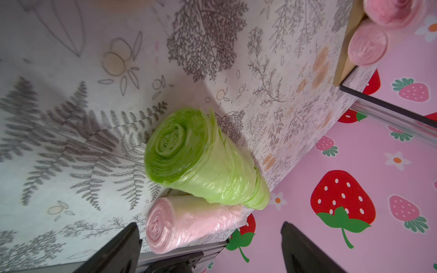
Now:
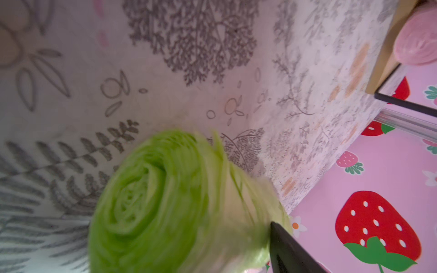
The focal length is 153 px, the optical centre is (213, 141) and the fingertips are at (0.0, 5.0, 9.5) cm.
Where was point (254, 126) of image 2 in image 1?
[237, 109]
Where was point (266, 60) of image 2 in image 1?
[244, 65]
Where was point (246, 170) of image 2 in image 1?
[232, 141]
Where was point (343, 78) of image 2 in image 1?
[308, 74]
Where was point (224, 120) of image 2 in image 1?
[216, 104]
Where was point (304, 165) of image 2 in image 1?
[281, 144]
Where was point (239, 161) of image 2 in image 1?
[226, 134]
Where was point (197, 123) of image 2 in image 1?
[199, 105]
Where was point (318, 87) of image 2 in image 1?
[286, 81]
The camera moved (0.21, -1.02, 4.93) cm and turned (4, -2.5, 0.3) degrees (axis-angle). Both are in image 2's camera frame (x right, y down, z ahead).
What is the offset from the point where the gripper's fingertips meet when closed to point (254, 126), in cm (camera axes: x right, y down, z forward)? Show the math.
Same point in image 1: (237, 109)
Lens distortion: small
With the camera's turn undone = (237, 109) rotated by (-4, 2.5, -0.3) degrees = (243, 120)
Parallax in x = 243 - 254 = -11 px
Pixels from centre = 243 - 213 = 30 px
Depth = (focal length * move right - pixels from centre * move ahead) / parallax = (153 * 0.21 - 30 * 4.93) / (-11) = (32.13 - 147.9) / (-11) = -115.77 / (-11) = 10.5 cm
Right of the camera ≈ 2.9 cm
Down from the camera ≈ -0.9 cm
From the fingertips = (right, down, depth) - fingertips = (2.9, -0.9, 10.5) - (0.0, 5.0, 9.5) = (2.9, -5.9, 1.0) cm
Between the fingers? no
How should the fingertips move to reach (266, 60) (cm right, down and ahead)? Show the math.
Same point in image 1: (244, 65)
Lens distortion: small, but non-square pixels can throw off triangulation
Estimated depth ≈ 8.5 cm
Right of the camera ≈ 3.0 cm
Down from the camera ≈ -4.2 cm
From the fingertips = (right, down, depth) - fingertips = (3.0, -4.2, 8.5) - (0.0, 5.0, 9.5) = (3.0, -9.2, -1.0) cm
Between the fingers? no
